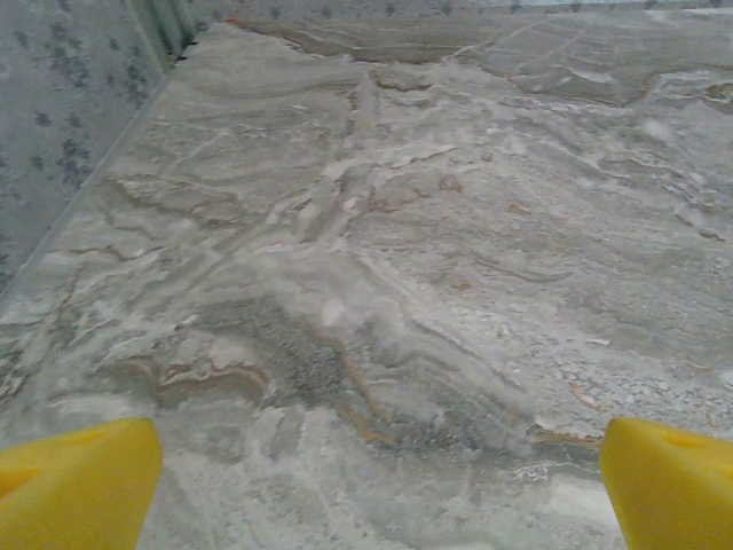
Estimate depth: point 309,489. roughly 175 millimeters
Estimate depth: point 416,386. roughly 197 millimeters
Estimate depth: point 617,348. roughly 198 millimeters
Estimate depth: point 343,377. roughly 202 millimeters
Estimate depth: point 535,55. roughly 350 millimeters
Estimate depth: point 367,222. roughly 258 millimeters
